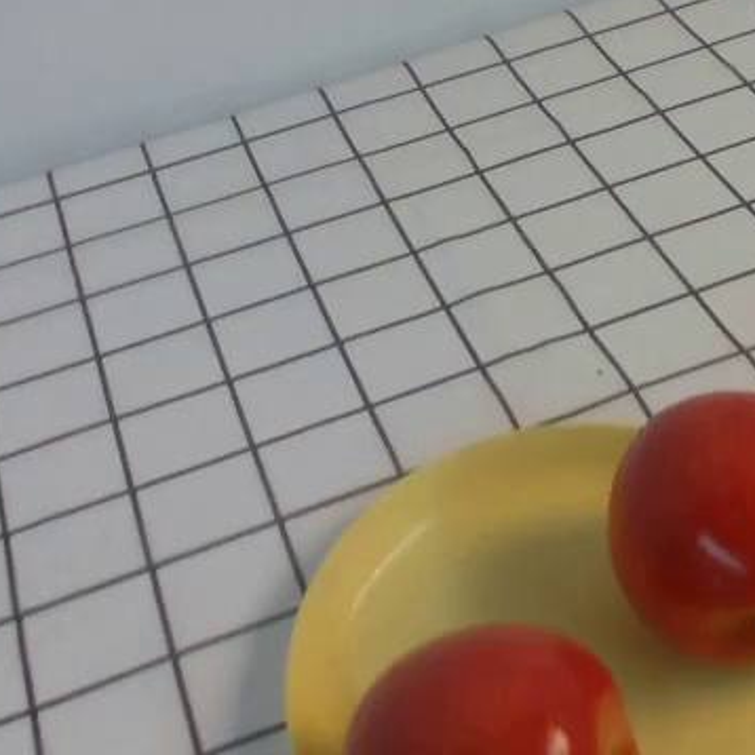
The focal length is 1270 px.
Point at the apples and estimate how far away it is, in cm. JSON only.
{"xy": [486, 699], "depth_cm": 32.4}
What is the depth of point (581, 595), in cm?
42.5
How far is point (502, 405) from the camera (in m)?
0.495
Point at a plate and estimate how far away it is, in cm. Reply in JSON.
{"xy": [465, 534], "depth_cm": 44.9}
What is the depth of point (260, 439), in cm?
50.3
